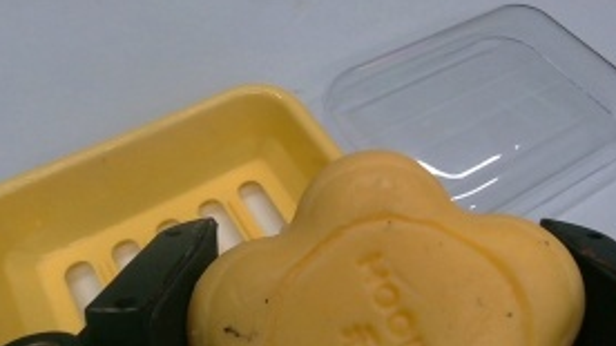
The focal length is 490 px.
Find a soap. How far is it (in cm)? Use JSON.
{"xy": [385, 320], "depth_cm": 6.6}
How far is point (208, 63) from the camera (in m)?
0.24
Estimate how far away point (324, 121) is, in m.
0.23
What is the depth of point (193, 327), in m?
0.07
